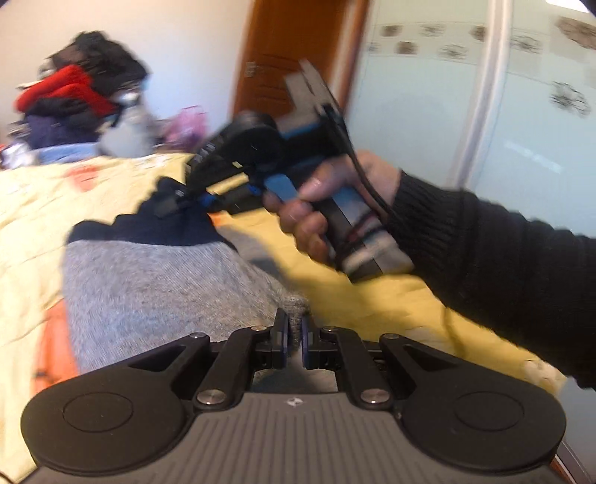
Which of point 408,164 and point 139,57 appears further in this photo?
point 139,57

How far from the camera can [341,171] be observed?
7.95 inches

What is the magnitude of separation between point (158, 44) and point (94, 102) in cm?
85.7

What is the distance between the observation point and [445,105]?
2.773ft

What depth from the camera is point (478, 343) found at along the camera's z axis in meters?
0.297

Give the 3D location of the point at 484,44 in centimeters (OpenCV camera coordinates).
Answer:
(68.2, -72.8, 61.2)

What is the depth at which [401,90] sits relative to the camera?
103.8 centimetres

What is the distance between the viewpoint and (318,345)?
9.9 centimetres

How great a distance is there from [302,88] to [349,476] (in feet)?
0.754

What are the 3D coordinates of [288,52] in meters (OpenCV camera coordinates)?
(-0.050, -1.744, 2.052)

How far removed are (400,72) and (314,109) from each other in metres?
1.174

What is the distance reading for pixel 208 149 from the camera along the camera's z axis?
184 millimetres

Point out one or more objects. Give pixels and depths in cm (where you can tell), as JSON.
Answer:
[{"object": "yellow flowered quilt", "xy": [45, 209]}, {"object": "small grey knit garment", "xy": [149, 283]}, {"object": "brown door", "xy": [298, 56], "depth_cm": 210.3}, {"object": "dark navy band", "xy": [171, 227]}]

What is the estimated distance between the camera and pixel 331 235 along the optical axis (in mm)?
214

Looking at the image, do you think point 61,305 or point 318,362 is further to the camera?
point 61,305

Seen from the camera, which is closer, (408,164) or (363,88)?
(408,164)

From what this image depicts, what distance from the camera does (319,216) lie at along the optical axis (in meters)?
0.212

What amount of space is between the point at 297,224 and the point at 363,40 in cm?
149.4
